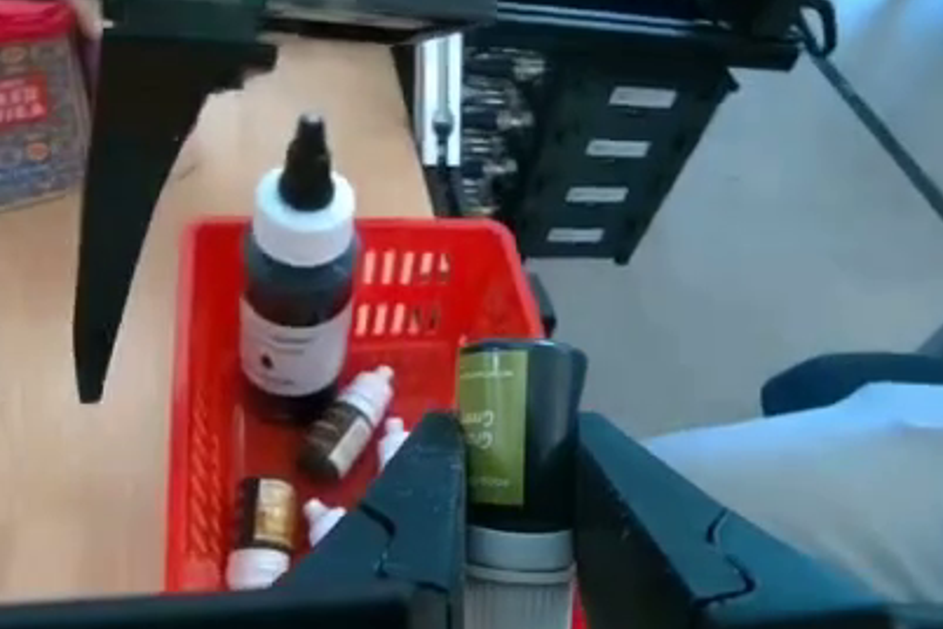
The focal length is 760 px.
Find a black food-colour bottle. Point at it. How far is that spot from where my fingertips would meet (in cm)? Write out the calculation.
Where the fingertips would meet: at (517, 441), depth ~ 11.0 cm
Black food-colour bottle: at (303, 240), depth ~ 20.5 cm
Ahead = object depth - fingertip depth = 20.5 - 11.0 = 9.5 cm
Right of the fingertips ~ -4.9 cm
Down from the fingertips ~ -3.7 cm
Distance = sqrt(ahead**2 + right**2 + down**2) = sqrt(9.5**2 + (-4.9)**2 + (-3.7)**2) = 11.3 cm
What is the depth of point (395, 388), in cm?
28.5
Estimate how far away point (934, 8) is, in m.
2.857
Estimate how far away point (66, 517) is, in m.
0.234
